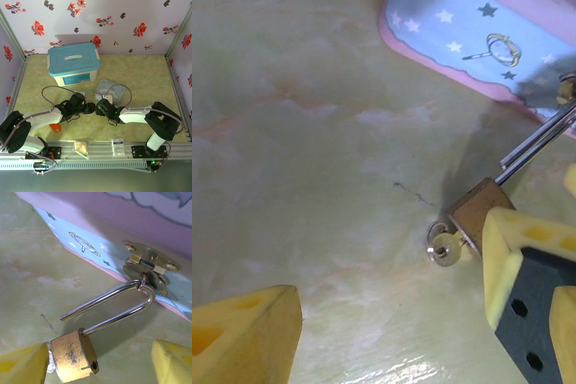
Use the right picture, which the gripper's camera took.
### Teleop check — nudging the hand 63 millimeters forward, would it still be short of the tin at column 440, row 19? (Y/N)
Y.

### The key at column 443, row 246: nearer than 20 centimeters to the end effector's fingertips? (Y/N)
Y.

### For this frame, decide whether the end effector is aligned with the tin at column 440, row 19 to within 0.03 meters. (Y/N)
N.

